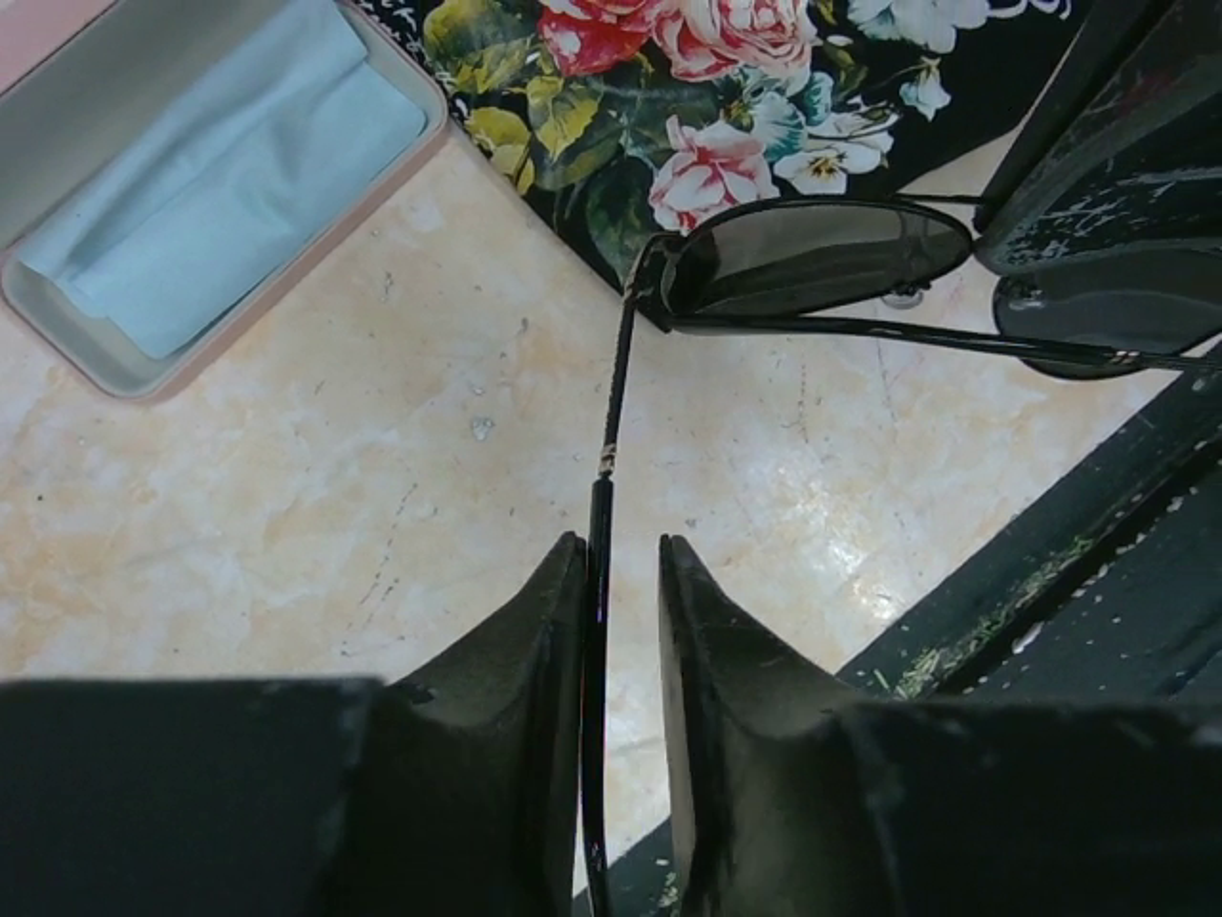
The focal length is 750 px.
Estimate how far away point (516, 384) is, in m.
0.290
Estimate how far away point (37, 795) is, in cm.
3.1
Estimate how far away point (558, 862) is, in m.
0.079
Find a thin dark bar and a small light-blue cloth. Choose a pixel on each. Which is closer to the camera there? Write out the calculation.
Thin dark bar: at (1083, 352), depth ≈ 16.9 cm
Small light-blue cloth: at (287, 132), depth ≈ 27.3 cm
Depths: 16.9 < 27.3
Closer to the camera: thin dark bar
